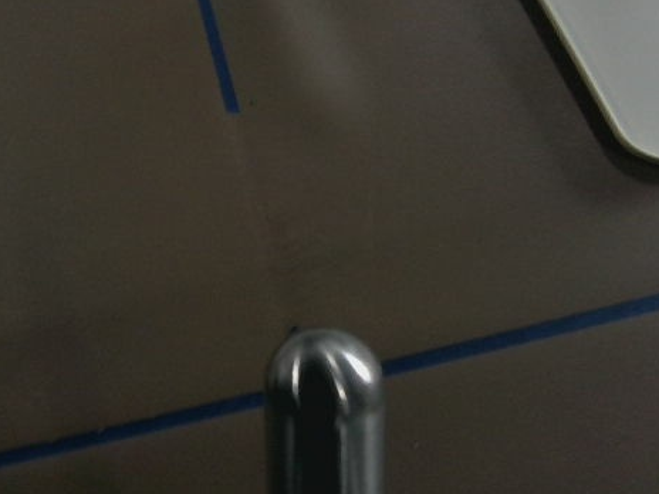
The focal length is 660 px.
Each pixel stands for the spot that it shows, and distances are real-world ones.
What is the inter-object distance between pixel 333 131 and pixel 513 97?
0.408ft

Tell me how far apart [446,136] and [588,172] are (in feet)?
0.30

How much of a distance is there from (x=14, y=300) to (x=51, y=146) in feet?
0.38

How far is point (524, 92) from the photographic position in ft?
1.50

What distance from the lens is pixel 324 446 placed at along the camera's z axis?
0.13 meters

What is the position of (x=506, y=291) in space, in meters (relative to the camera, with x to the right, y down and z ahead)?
(0.108, 0.027, 0.416)

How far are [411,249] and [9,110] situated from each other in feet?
1.05

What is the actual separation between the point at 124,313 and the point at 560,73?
1.103ft

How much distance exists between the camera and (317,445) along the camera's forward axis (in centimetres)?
12.6

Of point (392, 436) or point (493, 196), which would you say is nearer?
point (392, 436)

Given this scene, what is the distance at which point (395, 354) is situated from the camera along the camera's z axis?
0.41 metres

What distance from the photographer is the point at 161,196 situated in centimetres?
45.4

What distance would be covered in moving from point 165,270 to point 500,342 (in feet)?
0.71

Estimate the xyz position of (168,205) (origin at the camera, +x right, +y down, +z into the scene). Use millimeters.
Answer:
(-112, -29, 451)

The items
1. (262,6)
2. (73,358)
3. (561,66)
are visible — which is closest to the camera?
(73,358)

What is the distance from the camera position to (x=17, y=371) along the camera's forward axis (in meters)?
0.42

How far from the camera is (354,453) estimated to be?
12.9 cm

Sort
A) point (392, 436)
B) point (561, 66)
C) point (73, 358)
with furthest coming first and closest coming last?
point (561, 66), point (73, 358), point (392, 436)

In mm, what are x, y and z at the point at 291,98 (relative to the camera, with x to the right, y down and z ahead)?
(-27, -106, 469)

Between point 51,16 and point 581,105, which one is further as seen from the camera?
point 51,16

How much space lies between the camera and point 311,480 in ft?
0.41

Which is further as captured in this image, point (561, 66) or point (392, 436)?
point (561, 66)

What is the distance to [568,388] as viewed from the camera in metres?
0.40
